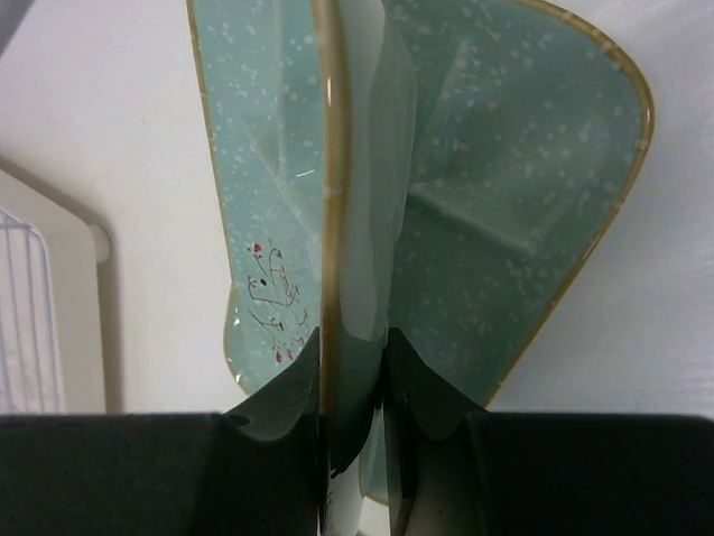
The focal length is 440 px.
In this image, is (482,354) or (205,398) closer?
(482,354)

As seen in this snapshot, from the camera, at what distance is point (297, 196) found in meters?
0.17

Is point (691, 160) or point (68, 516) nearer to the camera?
point (68, 516)

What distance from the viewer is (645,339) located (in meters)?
0.15

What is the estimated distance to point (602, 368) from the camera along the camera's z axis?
16.4cm

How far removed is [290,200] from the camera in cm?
17.7

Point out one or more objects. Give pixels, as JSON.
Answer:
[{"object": "mint-green plate", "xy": [330, 167]}]

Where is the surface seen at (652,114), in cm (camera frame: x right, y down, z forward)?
(9.3, -4.8, 13.6)

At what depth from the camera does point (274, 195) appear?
0.18 metres

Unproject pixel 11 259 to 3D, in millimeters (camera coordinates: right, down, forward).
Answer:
(-252, -6, 321)

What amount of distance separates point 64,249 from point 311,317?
0.20m

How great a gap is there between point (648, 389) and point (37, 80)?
1.387 feet

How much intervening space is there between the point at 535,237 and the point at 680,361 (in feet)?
0.21

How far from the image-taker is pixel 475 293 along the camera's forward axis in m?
0.17

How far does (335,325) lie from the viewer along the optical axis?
9.2cm

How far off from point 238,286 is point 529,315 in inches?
5.15

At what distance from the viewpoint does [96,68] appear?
0.28 m

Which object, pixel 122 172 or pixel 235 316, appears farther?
pixel 122 172
